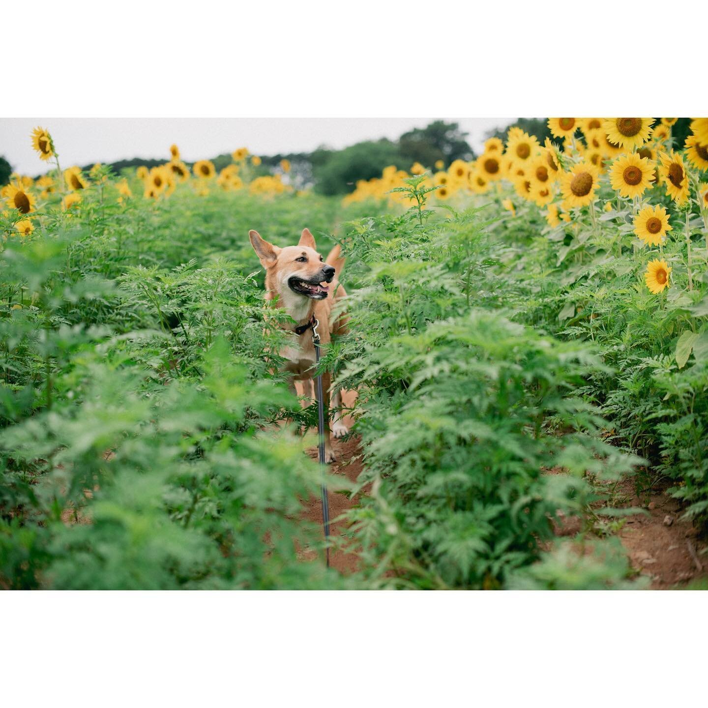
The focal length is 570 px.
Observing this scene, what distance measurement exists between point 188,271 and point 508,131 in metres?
4.70

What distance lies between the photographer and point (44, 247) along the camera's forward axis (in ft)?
9.04

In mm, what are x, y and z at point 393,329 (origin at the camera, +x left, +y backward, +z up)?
(-231, -3303, 145)

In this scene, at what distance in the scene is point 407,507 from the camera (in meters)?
2.67

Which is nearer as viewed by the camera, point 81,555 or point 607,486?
point 81,555

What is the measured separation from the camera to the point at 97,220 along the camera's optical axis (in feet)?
16.8

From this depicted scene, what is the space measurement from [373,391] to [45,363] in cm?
202

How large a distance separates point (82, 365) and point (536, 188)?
4.80 m

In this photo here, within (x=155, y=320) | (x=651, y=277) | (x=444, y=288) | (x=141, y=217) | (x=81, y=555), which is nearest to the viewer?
(x=81, y=555)

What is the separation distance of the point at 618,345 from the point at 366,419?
6.48 feet

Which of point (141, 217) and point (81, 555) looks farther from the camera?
point (141, 217)

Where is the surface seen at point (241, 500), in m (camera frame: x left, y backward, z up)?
(0.51, -2.55, -0.66)

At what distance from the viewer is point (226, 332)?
3990 millimetres

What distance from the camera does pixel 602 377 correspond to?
4113 mm

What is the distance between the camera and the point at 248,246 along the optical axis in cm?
751

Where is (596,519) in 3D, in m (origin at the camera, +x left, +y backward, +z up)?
(-1.45, -3.38, -0.99)

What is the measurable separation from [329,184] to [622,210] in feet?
52.2

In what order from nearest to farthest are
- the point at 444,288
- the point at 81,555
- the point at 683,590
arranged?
the point at 81,555, the point at 683,590, the point at 444,288

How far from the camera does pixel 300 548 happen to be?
3268 millimetres

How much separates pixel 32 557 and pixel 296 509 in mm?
1205

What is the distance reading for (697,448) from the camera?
305 cm

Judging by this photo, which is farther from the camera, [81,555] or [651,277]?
[651,277]

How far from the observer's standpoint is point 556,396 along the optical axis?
2.77 meters
